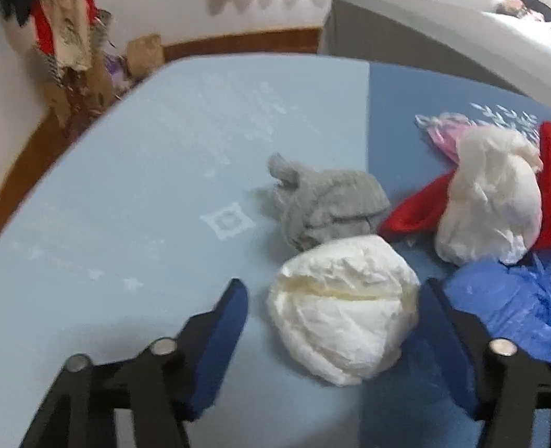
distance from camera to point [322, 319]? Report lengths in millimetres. Looks like 108 mm.
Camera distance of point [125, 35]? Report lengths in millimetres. It's 1561 mm away.
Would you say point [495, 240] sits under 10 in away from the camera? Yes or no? Yes
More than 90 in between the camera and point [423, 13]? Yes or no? No
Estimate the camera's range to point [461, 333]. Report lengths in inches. Looks like 2.9 in.
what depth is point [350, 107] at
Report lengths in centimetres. It's roughly 27.0 cm from the lens.
